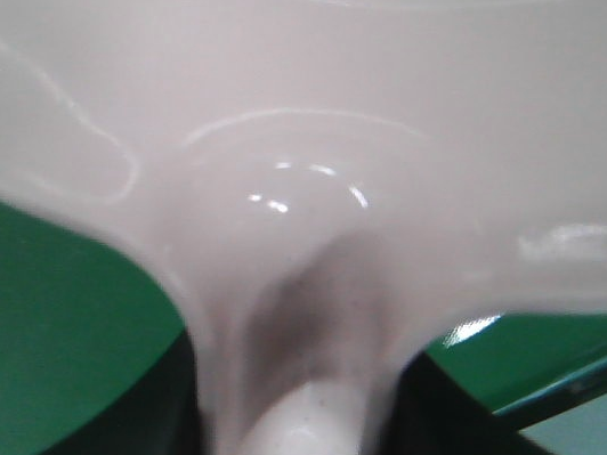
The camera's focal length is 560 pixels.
### How far away does the point at column 545, row 37 sit from the point where this was shot in cm?
11.2

### Is the point at column 95, row 447 or the point at column 468, row 51 the nearer one?
point at column 95, row 447

### Tell me whether the point at column 215, row 30 is closer to the camera than the point at column 310, row 384. (Y/N)
N

### Give me the depth of the point at column 119, row 25. Give it in cm.
11.4

